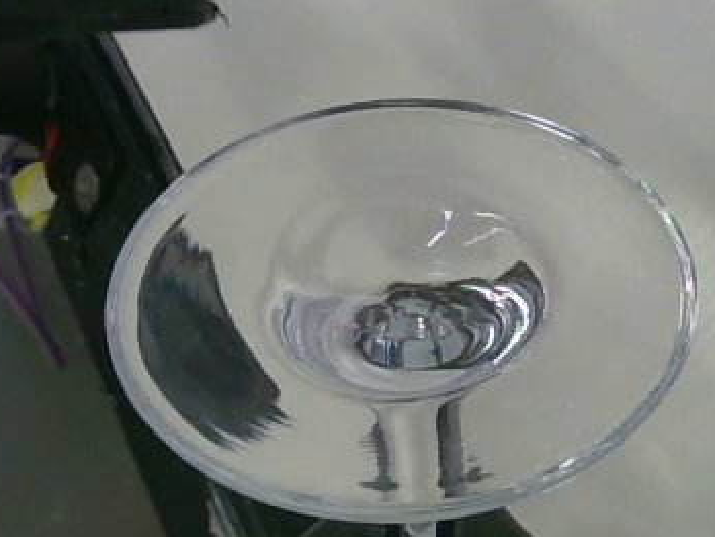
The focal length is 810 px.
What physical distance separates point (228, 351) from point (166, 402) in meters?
0.012

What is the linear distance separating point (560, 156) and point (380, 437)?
0.166ft

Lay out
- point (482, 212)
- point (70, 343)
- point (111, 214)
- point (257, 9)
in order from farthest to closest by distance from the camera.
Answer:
point (70, 343) > point (111, 214) > point (257, 9) > point (482, 212)

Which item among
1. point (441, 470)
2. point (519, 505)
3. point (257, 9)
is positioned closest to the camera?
point (441, 470)

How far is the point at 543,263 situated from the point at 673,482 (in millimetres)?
152

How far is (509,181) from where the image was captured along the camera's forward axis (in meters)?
0.120

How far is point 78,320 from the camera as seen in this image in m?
0.534

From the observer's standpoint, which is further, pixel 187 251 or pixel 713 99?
pixel 713 99

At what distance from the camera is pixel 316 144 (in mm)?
126

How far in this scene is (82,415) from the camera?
534 millimetres

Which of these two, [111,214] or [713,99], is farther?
[111,214]

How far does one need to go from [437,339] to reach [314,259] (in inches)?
0.85

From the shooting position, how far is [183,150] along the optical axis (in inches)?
17.42

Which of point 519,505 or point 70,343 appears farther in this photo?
point 70,343

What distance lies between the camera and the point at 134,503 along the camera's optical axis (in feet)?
1.588

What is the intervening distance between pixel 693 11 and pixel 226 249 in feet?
0.584

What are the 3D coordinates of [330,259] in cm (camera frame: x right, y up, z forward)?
(-0.4, 0.1, 11.8)

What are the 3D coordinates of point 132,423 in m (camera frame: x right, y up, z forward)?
(-0.130, -0.091, 0.482)

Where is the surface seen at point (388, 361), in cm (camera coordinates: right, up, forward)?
(0.4, -1.3, 10.9)

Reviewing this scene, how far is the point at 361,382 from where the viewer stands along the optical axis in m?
0.107

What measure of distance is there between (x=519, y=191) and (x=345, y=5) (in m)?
0.249

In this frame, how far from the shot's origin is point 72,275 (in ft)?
1.763

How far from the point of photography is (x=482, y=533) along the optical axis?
0.092 metres
